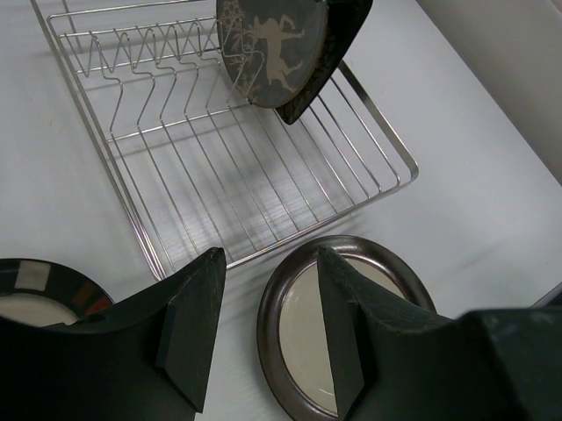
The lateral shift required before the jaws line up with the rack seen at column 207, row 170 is 0.090 m left.
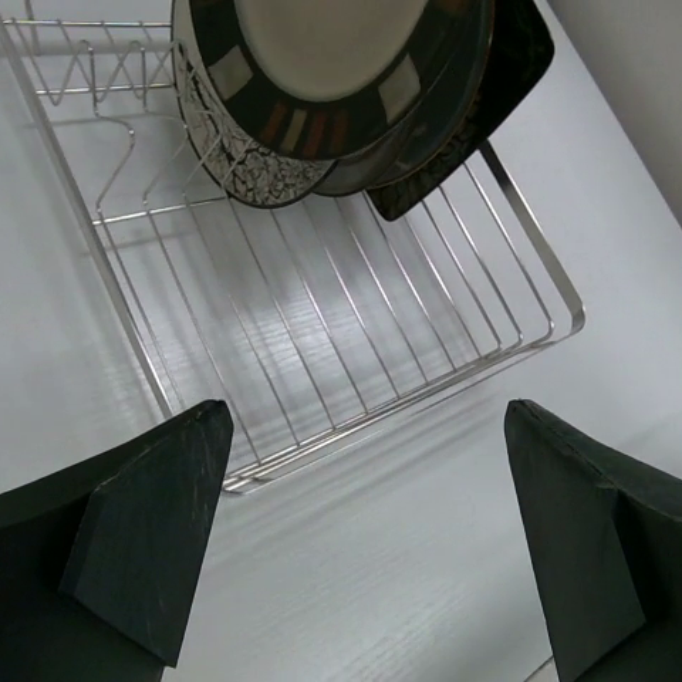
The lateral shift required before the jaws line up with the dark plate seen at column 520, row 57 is 0.092 m right.
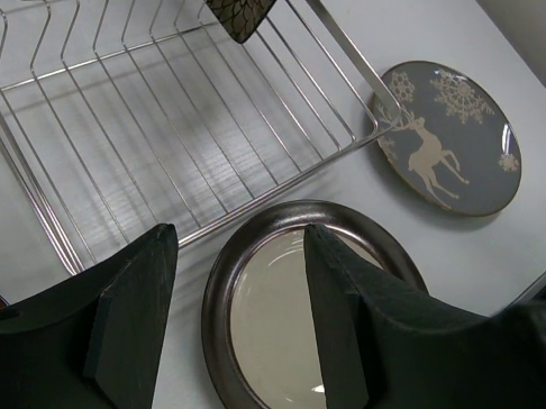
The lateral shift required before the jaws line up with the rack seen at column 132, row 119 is 0.115 m left.
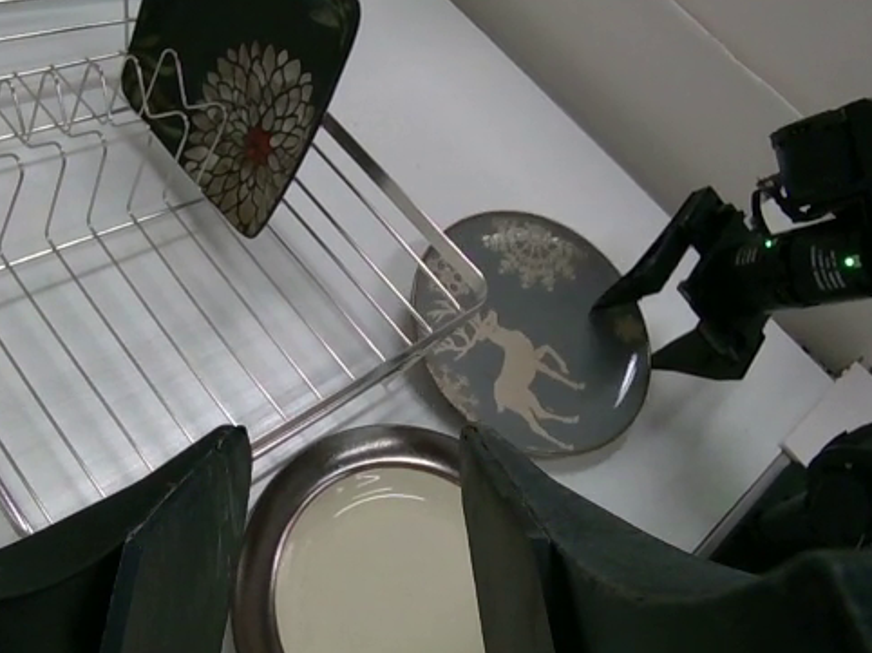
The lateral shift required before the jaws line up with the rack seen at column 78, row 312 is 0.195 m left.
